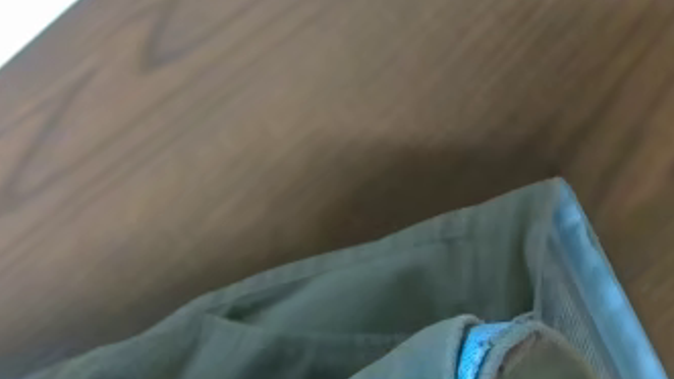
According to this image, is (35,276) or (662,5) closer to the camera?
(662,5)

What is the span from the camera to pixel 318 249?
0.33 m

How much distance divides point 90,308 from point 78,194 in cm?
7.3

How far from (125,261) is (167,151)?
0.07 m

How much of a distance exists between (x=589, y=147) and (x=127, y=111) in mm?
281

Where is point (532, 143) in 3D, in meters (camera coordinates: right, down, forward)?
(0.089, -0.021, 0.290)

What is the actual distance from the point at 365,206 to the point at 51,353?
0.20m

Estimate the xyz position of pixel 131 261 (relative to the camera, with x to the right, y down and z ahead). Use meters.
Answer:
(-0.111, 0.040, 0.392)

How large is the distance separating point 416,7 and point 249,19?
107 mm

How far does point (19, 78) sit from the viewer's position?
1.609 feet

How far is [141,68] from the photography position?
0.43 meters

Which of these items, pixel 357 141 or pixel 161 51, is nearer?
pixel 357 141

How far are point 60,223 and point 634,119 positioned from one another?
0.34 metres

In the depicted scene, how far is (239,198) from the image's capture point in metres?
0.37

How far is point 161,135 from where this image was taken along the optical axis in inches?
16.07

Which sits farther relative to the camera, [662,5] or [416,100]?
[416,100]

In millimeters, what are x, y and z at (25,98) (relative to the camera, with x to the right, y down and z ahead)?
(-203, -60, 481)

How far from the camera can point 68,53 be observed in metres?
0.47

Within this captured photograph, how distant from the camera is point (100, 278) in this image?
40.0 cm

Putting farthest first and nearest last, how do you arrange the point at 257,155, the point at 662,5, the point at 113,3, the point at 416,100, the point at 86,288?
the point at 113,3 > the point at 86,288 > the point at 257,155 > the point at 416,100 > the point at 662,5

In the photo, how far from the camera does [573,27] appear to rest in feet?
0.97

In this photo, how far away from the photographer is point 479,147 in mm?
304

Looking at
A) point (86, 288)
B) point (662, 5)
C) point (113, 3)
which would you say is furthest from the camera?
point (113, 3)
